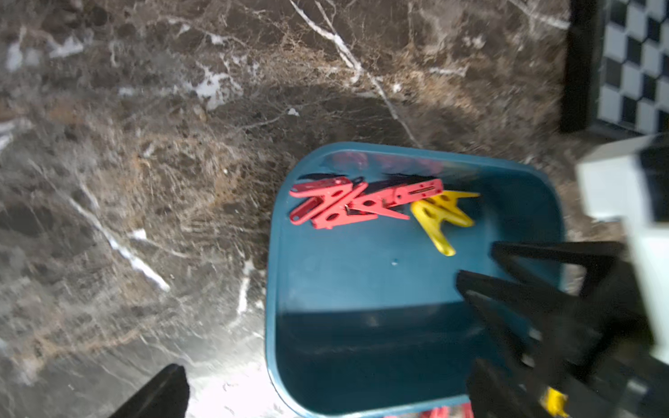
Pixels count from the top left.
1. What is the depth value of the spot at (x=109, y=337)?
That's 20.2 cm.
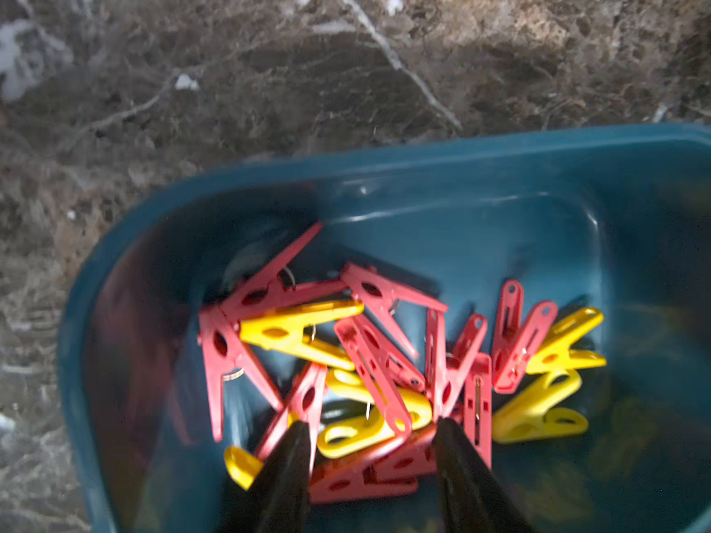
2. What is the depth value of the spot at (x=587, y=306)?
That's 18.1 cm.
